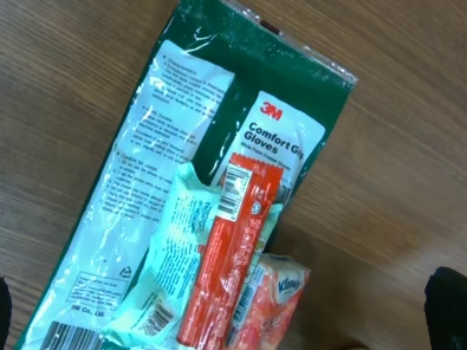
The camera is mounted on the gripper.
| end effector lateral offset to the red stick pack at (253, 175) | right 1.7 centimetres |
| jaw tips to the red stick pack forward along the gripper's axis | 13.1 centimetres |
